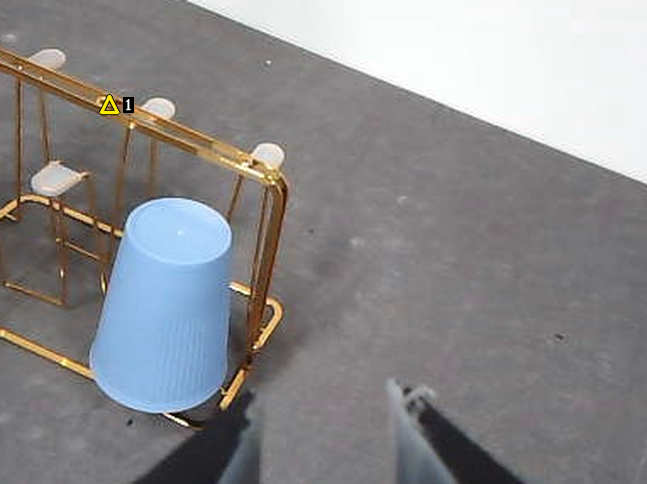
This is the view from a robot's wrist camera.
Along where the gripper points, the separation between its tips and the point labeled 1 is 31 centimetres.
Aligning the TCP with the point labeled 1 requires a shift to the left.
